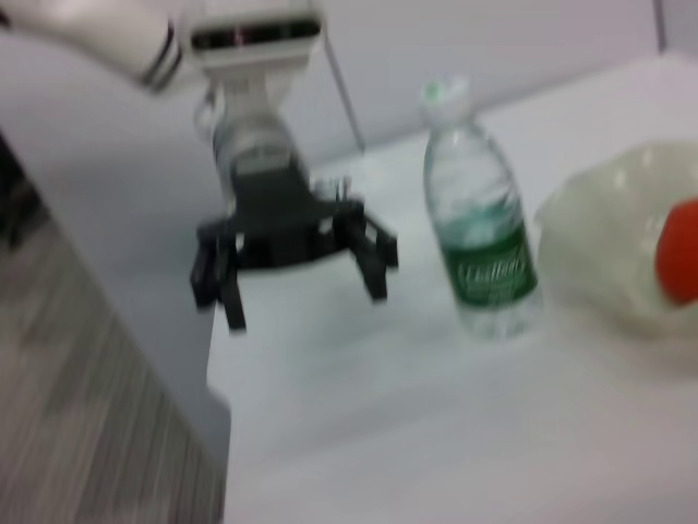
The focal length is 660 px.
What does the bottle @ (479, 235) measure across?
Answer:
Around 58 millimeters across.
